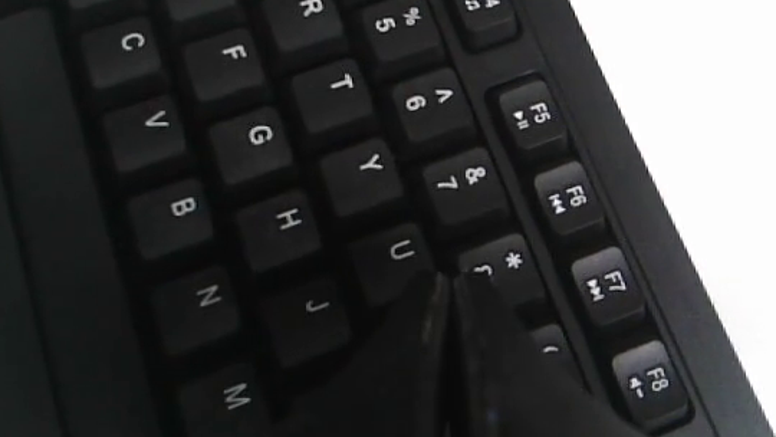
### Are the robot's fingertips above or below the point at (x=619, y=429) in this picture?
above

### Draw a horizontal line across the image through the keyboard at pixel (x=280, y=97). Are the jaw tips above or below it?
below

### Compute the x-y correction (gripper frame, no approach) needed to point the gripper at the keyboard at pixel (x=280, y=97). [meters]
left 0.035, then up 0.035

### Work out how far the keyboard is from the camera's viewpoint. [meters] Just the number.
0.148

